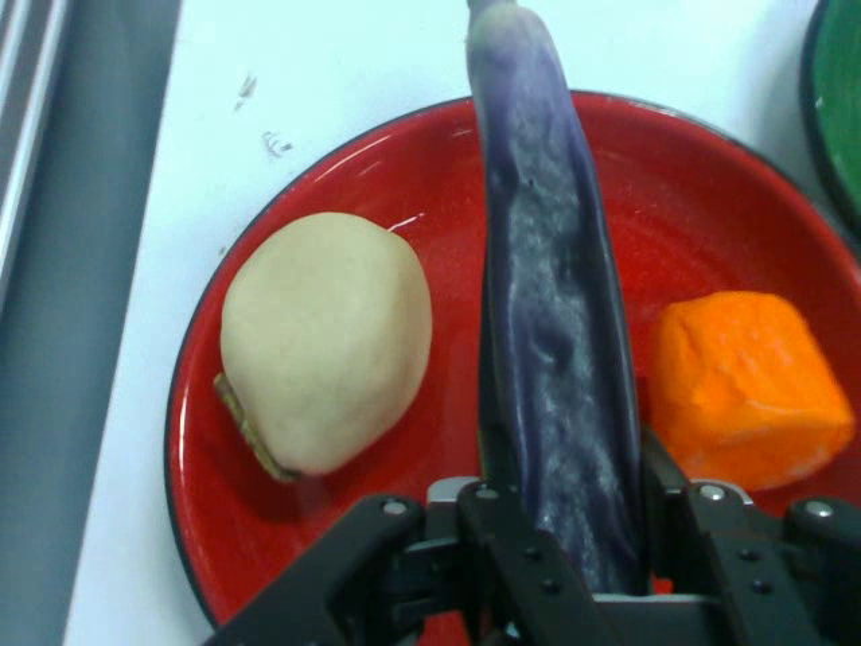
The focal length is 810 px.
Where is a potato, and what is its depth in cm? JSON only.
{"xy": [327, 326], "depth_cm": 25.6}
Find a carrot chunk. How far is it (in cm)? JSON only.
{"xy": [751, 411], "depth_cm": 22.7}
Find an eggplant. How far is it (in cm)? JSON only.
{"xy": [554, 335], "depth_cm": 17.3}
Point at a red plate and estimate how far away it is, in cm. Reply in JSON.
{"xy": [706, 218], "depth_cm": 30.2}
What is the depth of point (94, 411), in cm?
36.1
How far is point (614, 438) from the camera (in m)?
0.165
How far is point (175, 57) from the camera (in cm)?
40.2
